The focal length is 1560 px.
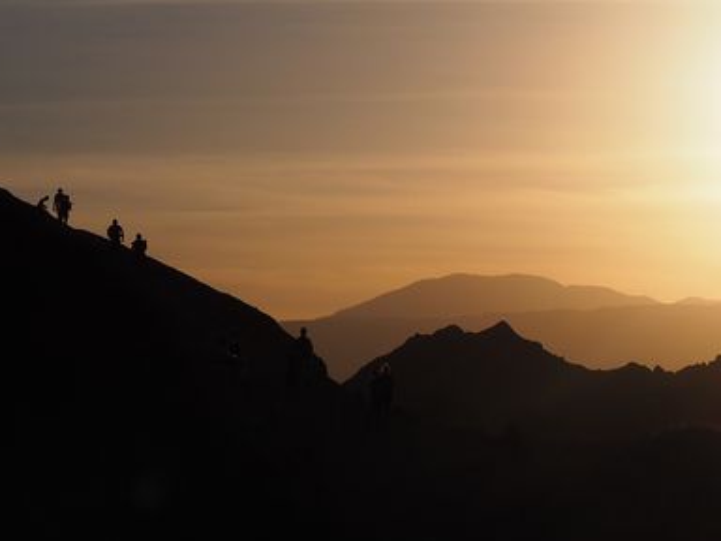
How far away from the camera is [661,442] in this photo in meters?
54.3

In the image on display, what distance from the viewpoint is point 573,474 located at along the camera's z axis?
53473mm

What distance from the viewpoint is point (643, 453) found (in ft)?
176

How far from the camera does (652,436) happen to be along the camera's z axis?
5547 cm

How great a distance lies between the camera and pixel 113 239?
62606mm

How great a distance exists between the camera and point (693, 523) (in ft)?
162

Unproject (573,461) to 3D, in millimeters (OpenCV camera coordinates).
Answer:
(7516, 6720, 54601)

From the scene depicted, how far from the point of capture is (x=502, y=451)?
56138 millimetres

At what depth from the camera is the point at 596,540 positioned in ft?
163

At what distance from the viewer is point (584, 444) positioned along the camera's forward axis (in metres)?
57.3
